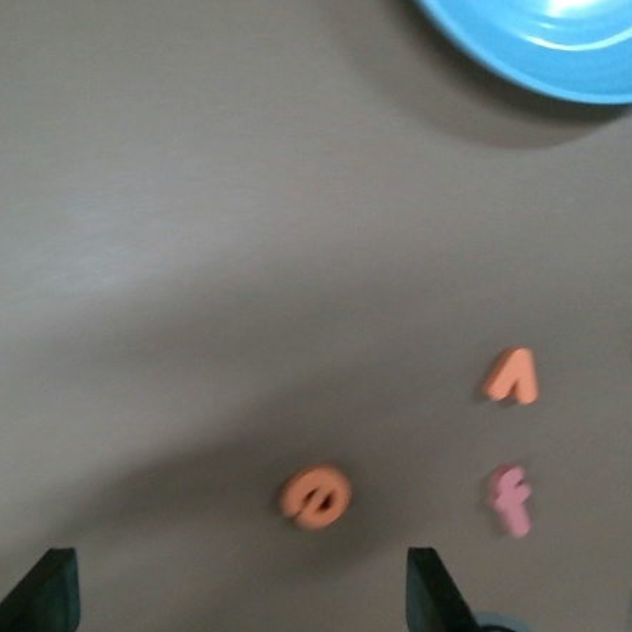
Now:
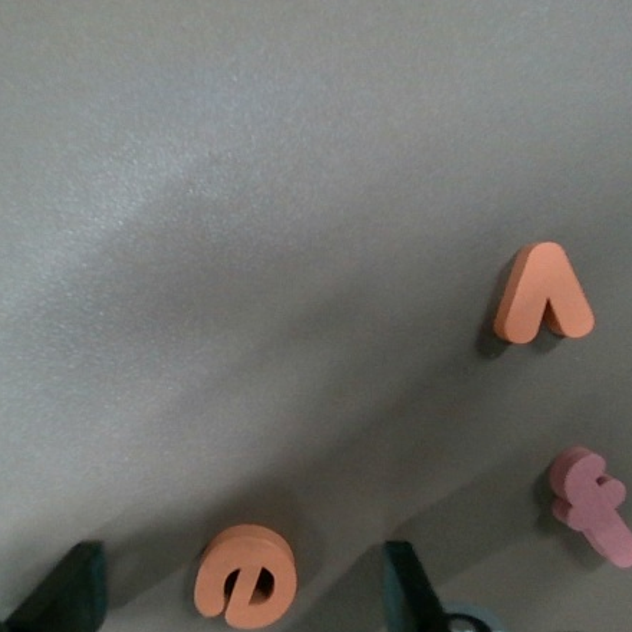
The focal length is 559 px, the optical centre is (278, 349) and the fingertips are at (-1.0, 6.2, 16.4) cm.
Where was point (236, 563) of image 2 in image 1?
[317, 486]
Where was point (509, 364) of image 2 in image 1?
[485, 411]
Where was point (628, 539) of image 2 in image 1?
[525, 519]
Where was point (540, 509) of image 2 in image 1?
[480, 497]
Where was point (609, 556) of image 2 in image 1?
[512, 529]
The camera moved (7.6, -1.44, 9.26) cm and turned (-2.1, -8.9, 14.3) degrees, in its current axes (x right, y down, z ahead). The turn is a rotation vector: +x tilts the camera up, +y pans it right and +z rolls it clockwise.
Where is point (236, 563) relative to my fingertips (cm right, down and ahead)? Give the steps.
Same point in image 1: (317, 486)
Lens distortion: small
With the camera's turn undone = (317, 486) rotated by (2.1, 8.9, -14.3) degrees = (436, 443)
Parallax in x = 436 − 236 = 200 px
Pixels from centre = 436 − 278 = 158 px
Depth = (focal length × move right − pixels from centre × move ahead) ÷ parallax = (559 × 7.6 − 158 × 9.26) ÷ 200 = (4248.4 − 1463.08) ÷ 200 = 2785.32 ÷ 200 = 13.9 cm
Right of the camera = (x − centre x) × depth ÷ focal length = (236 − 278) × 13.9 ÷ 559 = -1.0 cm
Down from the camera = (y − centre y) × depth ÷ focal length = (563 − 349) × 13.9 ÷ 559 = 5.3 cm
Offset = (right, down, depth) − fingertips = (-1.0, 5.3, 13.9) − (-1.0, 6.2, 16.4) = (0.0, -0.9, -2.5) cm
If I closed now, would that point be between the fingertips? maybe
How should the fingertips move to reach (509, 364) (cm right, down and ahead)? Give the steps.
Same point in image 1: (485, 411)
Lens distortion: small
With the camera's turn undone = (485, 411) rotated by (2.1, 8.9, -14.3) degrees = (597, 326)
Parallax in x = 597 − 509 = 88 px
Pixels from centre = 597 − 278 = 319 px
Depth = (focal length × move right − pixels from centre × move ahead) ÷ parallax = (559 × 7.6 − 319 × 9.26) ÷ 88 = (4248.4 − 2953.94) ÷ 88 = 1294.46 ÷ 88 = 14.7 cm
Right of the camera = (x − centre x) × depth ÷ focal length = (509 − 278) × 14.7 ÷ 559 = 6.1 cm
Down from the camera = (y − centre y) × depth ÷ focal length = (364 − 349) × 14.7 ÷ 559 = 0.4 cm
Offset = (right, down, depth) − fingertips = (6.1, 0.4, 14.7) − (-1.0, 6.2, 16.4) = (7.1, -5.8, -1.7) cm
If I closed now, would that point be between the fingertips? no
